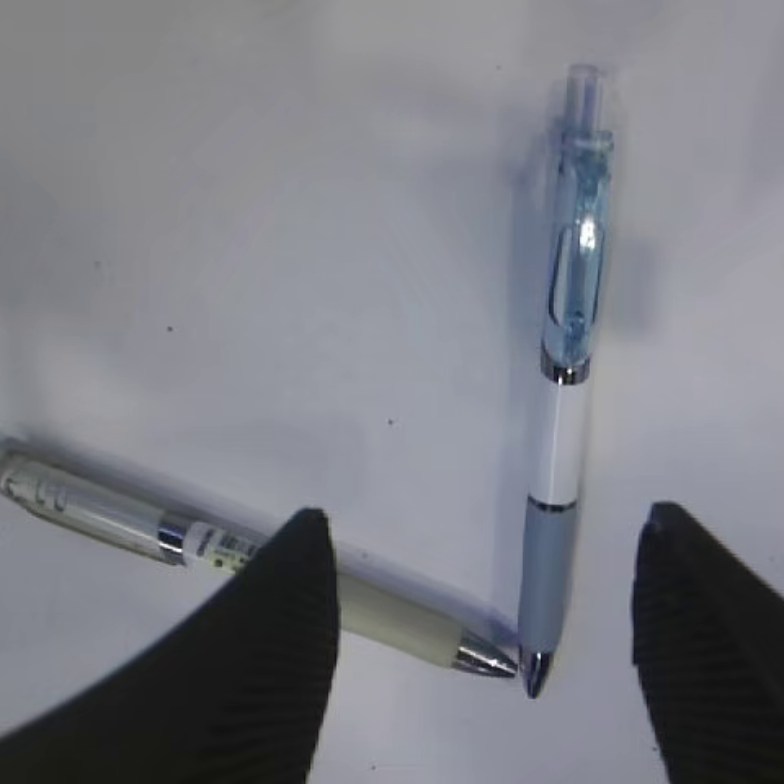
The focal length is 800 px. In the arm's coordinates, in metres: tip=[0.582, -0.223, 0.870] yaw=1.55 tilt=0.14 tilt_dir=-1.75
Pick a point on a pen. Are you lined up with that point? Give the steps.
Pen: at (583, 178)
Where the gripper would land: (517, 349)
Gap right in the picture ≈ 0.014 m
Gap up in the picture ≈ 0.040 m
Picture right, in the arm's axes = (cos(yaw), sin(yaw)) = (cos(1.55), sin(1.55)) = (0.021, 1.000)
Picture up, in the arm's axes = (-sin(yaw), cos(yaw)) = (-1.000, 0.021)
Move = gap right × picture right + gap up × picture up = 0.014 × (0.021, 1.000) + 0.040 × (-1.000, 0.021) = (-0.040, 0.015) m
Goal = tip + move = (0.582, -0.223) + (-0.040, 0.015) = (0.542, -0.208) m
Distance to move = √((-0.040)² + 0.015²) = 0.043 m
Lined up (within 0.02 m)? 0.043 ≥ 0.02, so no
